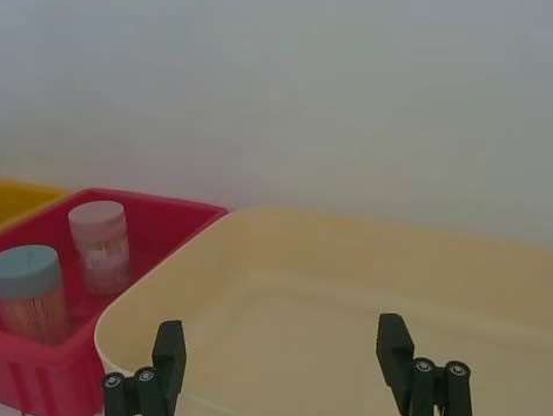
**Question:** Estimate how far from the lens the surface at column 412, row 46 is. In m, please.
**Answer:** approx. 0.387 m

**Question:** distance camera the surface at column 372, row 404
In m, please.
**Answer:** approx. 0.327 m

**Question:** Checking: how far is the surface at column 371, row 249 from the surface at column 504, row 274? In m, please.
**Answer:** approx. 0.114 m

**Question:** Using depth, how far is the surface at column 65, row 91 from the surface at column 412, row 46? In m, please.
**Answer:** approx. 0.354 m

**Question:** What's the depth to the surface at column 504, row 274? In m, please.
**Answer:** approx. 0.399 m

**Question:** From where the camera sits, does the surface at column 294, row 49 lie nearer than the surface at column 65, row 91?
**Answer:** yes

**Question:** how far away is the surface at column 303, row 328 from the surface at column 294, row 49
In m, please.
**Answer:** approx. 0.246 m

